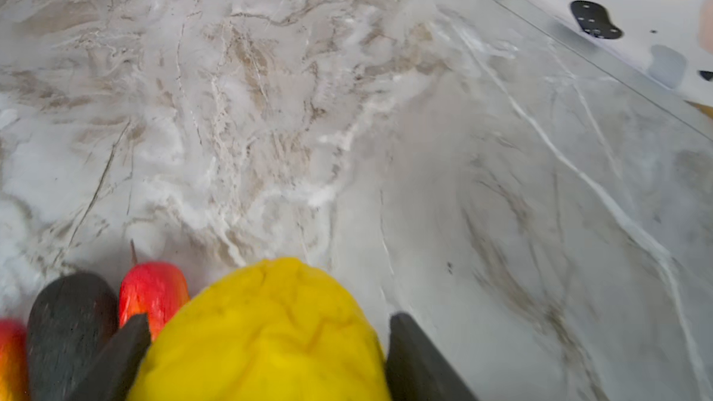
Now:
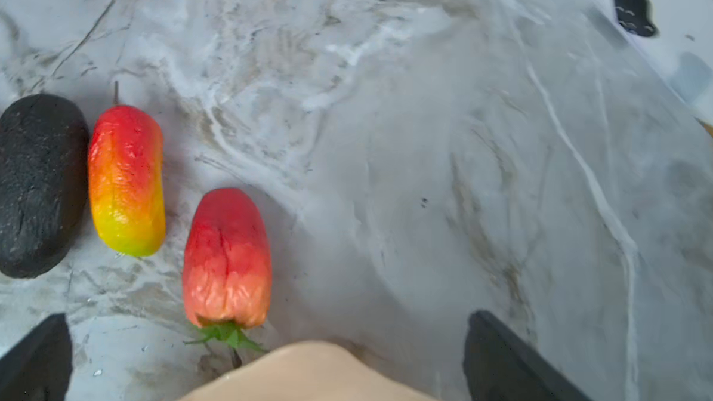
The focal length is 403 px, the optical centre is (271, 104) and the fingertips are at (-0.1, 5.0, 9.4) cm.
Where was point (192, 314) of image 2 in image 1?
out of view
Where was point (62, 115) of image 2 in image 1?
[88, 292]
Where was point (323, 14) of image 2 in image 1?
[308, 109]
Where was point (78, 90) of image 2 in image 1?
[96, 251]
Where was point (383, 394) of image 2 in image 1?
out of view
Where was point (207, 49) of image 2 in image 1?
[208, 175]
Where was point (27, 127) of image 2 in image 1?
[57, 317]
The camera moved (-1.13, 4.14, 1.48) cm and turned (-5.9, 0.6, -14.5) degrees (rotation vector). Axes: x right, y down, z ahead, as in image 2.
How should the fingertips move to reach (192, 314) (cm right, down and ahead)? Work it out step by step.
In image 1: out of view, so can't triangulate
Estimated depth ≈ 20.5 cm
Right of the camera ≈ -4.0 cm
Down from the camera ≈ 10.0 cm
From the fingertips = (right, down, depth) - fingertips = (-4.0, 10.0, 20.5) - (-0.1, 5.0, 9.4) = (-3.9, 5.0, 11.1) cm
Is that point where the fingertips would close? no
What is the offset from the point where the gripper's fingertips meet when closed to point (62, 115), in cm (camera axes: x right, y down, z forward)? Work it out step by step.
In image 1: (88, 292)
Lens distortion: small, but non-square pixels can throw off triangulation
Estimated depth ≈ 22.1 cm
Right of the camera = (x - centre x) × depth / focal length = (62 - 271) × 22.1 / 403 = -11.5 cm
Down from the camera = (y - centre y) × depth / focal length = (115 - 104) × 22.1 / 403 = 0.6 cm
From the fingertips = (right, down, depth) - fingertips = (-11.5, 0.6, 22.1) - (-0.1, 5.0, 9.4) = (-11.4, -4.4, 12.7) cm
Is that point where the fingertips would close? no
